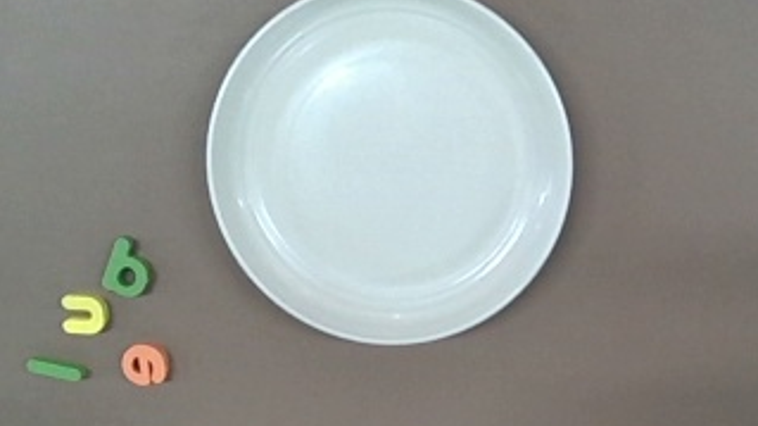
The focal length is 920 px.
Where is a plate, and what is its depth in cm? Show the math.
Position in the image: (388, 143)
Edge pixels: (207, 161), (571, 161)
Size in pixels = 571 - 207 = 364 px
Physical size ≈ 19.7 cm
Distance = focal length · physical size / size in pixels = 920 · 19.7 / 364 = 49.8 cm
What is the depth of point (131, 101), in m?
0.51
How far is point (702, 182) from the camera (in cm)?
53.1
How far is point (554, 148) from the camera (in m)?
0.50
